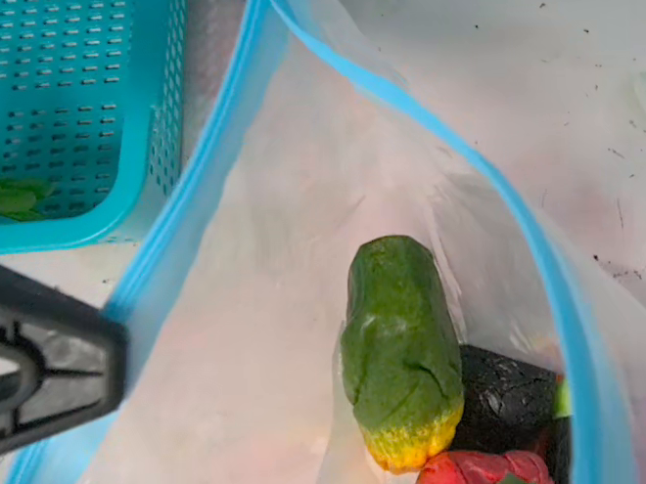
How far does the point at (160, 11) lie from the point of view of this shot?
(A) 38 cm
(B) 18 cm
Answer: A
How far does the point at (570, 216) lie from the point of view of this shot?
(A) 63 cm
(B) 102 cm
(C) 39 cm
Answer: C
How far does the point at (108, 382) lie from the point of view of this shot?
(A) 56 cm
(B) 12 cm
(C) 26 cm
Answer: B
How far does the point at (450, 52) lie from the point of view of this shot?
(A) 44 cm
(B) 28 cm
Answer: A
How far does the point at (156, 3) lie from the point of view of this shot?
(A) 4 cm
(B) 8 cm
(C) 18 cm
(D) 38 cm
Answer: D
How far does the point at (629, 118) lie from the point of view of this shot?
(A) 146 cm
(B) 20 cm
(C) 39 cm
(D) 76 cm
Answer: C
